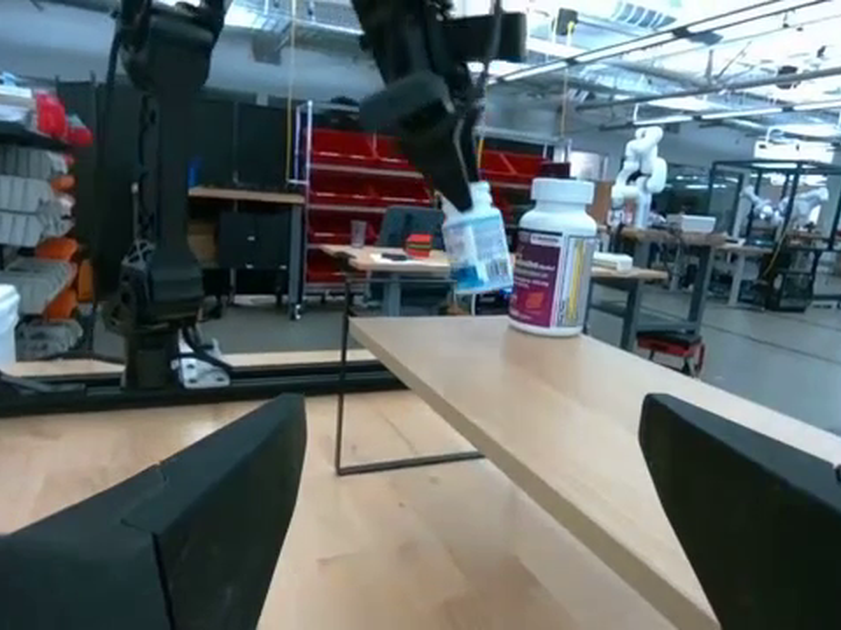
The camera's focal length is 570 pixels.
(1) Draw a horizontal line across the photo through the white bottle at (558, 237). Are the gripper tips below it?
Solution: yes
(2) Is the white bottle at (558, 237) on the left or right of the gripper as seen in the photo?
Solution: right
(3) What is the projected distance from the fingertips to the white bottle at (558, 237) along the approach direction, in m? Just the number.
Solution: 0.362
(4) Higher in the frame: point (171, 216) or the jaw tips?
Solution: point (171, 216)
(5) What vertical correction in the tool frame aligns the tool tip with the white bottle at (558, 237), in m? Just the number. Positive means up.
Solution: -0.046
